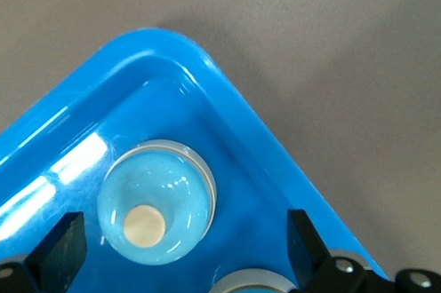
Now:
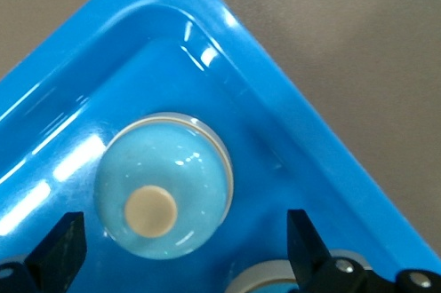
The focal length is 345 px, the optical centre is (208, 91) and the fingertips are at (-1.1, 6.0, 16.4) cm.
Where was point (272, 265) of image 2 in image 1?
[248, 273]
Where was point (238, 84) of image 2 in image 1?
[219, 121]
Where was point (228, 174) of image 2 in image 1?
[210, 194]
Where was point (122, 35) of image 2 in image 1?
[124, 77]
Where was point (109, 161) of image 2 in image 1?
[111, 182]
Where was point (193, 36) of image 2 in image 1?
[184, 79]
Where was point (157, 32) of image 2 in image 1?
[155, 73]
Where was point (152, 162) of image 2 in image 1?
[147, 185]
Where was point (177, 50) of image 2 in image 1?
[171, 87]
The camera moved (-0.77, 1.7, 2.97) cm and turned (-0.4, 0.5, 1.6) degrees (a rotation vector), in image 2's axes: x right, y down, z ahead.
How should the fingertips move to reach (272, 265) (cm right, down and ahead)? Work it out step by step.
In image 1: (248, 273)
Lens distortion: small
Without the rotation = (248, 273) rotated by (0.4, -0.5, -1.6) degrees = (250, 269)
Disparity in x = 250 - 272 = -22 px
Pixels from centre = 250 - 208 = 42 px
Depth = (focal length * move right - pixels from centre * move ahead) / disparity = (345 * (-0.77) - 42 * 2.97) / (-22) = (-265.65 - 124.74) / (-22) = -390.39 / (-22) = 17.7 cm
Right of the camera = (x - centre x) * depth / focal length = (272 - 208) * 17.7 / 345 = 3.3 cm
Down from the camera = (y - centre y) * depth / focal length = (265 - 91) * 17.7 / 345 = 8.9 cm
From the fingertips = (right, down, depth) - fingertips = (3.3, 8.9, 17.7) - (-1.1, 6.0, 16.4) = (4.4, 2.9, 1.3) cm
Between the fingers? no
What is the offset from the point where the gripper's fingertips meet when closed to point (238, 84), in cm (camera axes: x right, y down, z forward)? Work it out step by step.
In image 1: (219, 121)
Lens distortion: small
Without the rotation = (219, 121) rotated by (0.4, -0.5, -1.6) degrees = (217, 118)
Disparity in y = 118 - 84 = 34 px
Pixels from centre = 118 - 91 = 27 px
Depth = (focal length * move down - pixels from centre * move ahead) / disparity = (345 * 1.7 - 27 * 2.97) / 34 = (586.5 - 80.19) / 34 = 506.31 / 34 = 14.9 cm
Right of the camera = (x - centre x) * depth / focal length = (238 - 208) * 14.9 / 345 = 1.3 cm
Down from the camera = (y - centre y) * depth / focal length = (84 - 91) * 14.9 / 345 = -0.3 cm
From the fingertips = (right, down, depth) - fingertips = (1.3, -0.3, 14.9) - (-1.1, 6.0, 16.4) = (2.4, -6.3, -1.5) cm
Between the fingers? no
